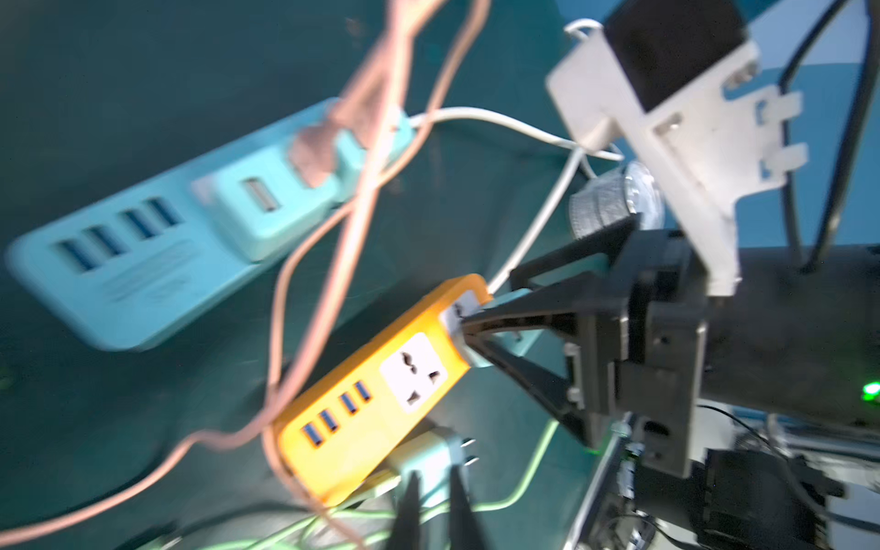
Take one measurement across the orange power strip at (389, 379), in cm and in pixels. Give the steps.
Physical span ≈ 15.0 cm
Endpoints: (295, 474), (485, 284)
Span in pixels = √((485 - 295)² + (474 - 284)²) = 269 px
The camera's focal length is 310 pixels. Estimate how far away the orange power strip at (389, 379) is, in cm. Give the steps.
Distance from the camera = focal length × physical span / span in pixels = 310 × 15.0 / 269 = 17.3 cm
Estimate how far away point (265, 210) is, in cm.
10.8
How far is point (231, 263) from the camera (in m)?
0.14
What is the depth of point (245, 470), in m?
0.16
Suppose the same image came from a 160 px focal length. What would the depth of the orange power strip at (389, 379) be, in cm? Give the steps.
Distance from the camera = focal length × physical span / span in pixels = 160 × 15.0 / 269 = 8.9 cm
